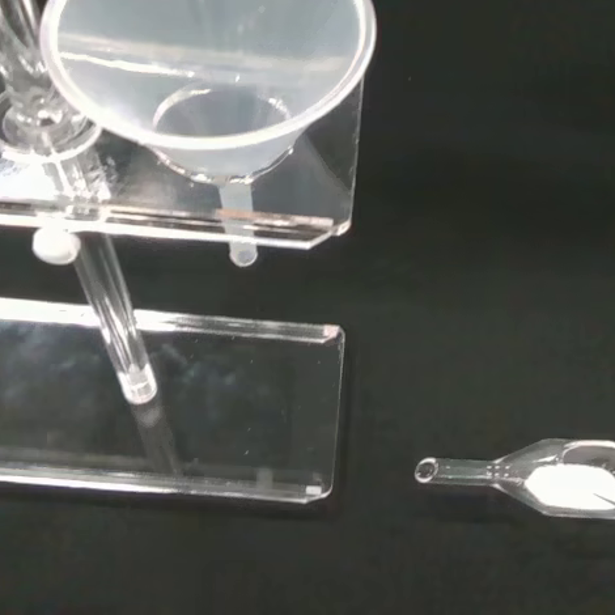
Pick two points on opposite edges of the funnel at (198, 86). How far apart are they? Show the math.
Physical size ≈ 7.6 cm
Opposite edges: (58, 86), (355, 86)
Size in the image = 355 - 58 = 297 px
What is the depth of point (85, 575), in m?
0.353
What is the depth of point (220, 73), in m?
0.255
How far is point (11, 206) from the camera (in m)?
0.237
